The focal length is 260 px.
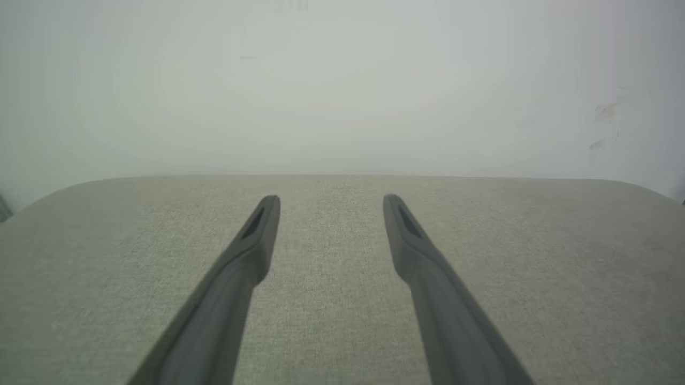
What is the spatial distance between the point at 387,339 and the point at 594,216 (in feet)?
1.20

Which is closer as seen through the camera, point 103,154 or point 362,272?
point 362,272

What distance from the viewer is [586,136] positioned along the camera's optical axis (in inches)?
24.90

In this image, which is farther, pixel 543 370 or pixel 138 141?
pixel 138 141

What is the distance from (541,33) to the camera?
1.667 ft

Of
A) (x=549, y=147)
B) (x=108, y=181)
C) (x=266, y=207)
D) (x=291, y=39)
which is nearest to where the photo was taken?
(x=266, y=207)

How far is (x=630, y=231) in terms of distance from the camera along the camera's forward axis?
0.33 m

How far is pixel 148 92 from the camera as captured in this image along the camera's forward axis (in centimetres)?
49.4

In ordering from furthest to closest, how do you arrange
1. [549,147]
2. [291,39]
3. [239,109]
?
[549,147] → [239,109] → [291,39]

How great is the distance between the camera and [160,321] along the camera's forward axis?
19.8 cm

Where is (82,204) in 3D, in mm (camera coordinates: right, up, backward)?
(-342, -29, -334)

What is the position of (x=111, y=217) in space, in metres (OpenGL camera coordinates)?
(-0.279, -0.042, -0.310)

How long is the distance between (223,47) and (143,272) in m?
0.40

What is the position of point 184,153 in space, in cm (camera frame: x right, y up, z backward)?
(-33.5, 6.4, -56.0)

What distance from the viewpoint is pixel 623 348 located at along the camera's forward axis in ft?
0.64

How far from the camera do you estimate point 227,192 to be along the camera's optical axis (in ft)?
1.23

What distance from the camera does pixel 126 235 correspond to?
0.918 ft

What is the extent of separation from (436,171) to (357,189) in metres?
0.32

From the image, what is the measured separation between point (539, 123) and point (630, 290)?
46.9 centimetres

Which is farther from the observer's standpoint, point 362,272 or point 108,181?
point 108,181

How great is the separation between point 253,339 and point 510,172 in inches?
27.51

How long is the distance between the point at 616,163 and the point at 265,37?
0.93 metres

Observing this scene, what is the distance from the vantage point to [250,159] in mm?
578
